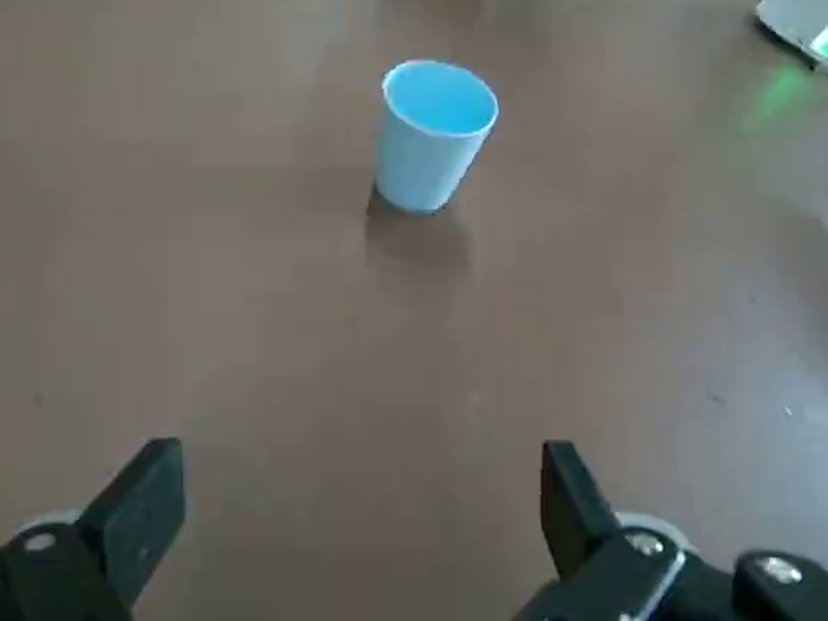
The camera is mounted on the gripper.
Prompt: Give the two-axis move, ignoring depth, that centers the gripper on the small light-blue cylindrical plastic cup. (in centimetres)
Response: right 3.2 cm, up 11.5 cm

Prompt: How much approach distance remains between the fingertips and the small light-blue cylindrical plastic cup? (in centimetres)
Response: 29.9 cm

